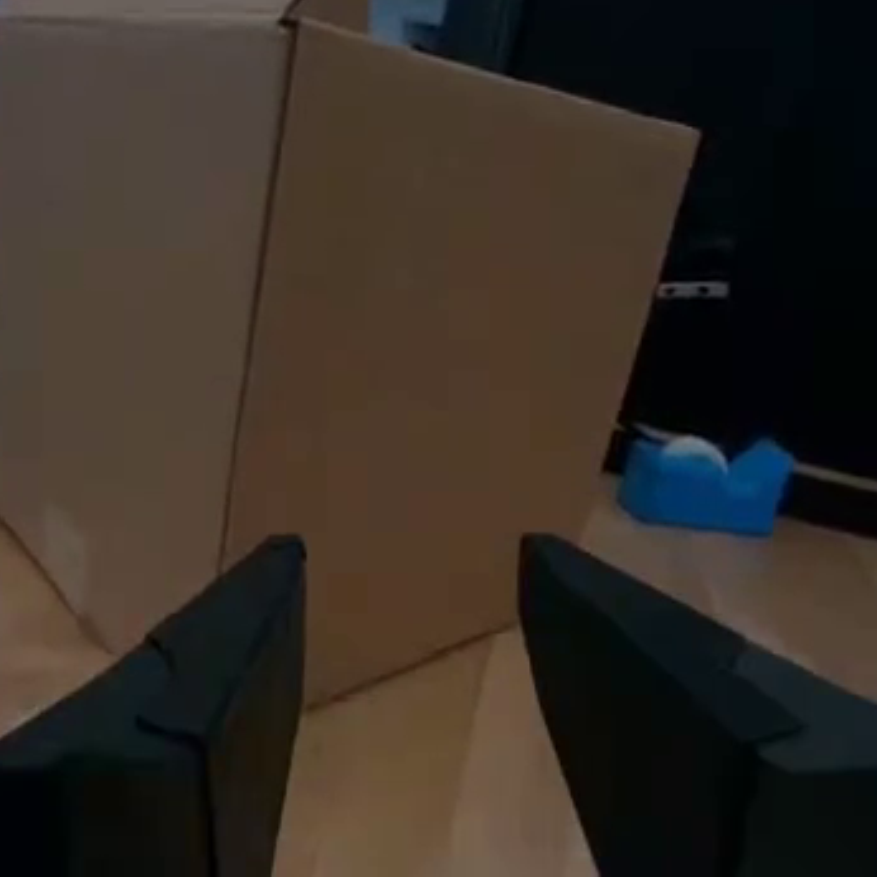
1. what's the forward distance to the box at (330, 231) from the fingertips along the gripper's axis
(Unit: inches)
6.7 inches.
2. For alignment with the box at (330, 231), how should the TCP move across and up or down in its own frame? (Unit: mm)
12 millimeters left / 26 millimeters up.
